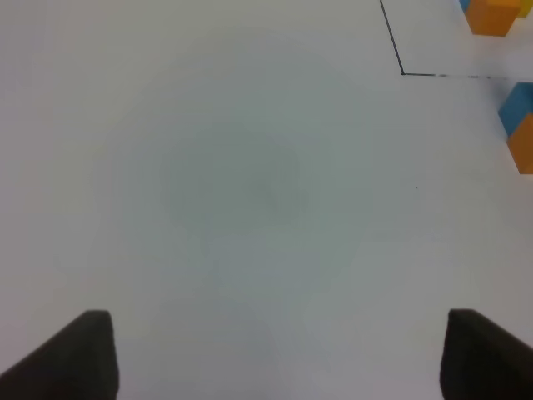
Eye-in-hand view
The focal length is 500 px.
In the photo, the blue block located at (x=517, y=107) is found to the right of the gripper.
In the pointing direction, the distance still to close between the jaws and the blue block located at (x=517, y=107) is 14.5 inches.
